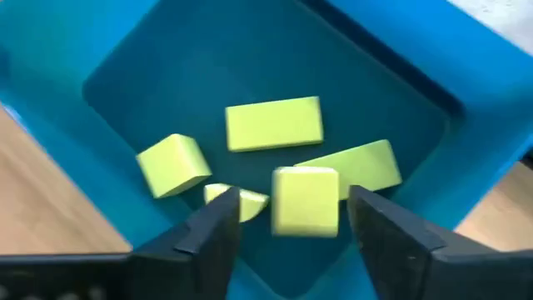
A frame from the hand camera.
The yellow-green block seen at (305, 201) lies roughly 29 mm from the fingertips.
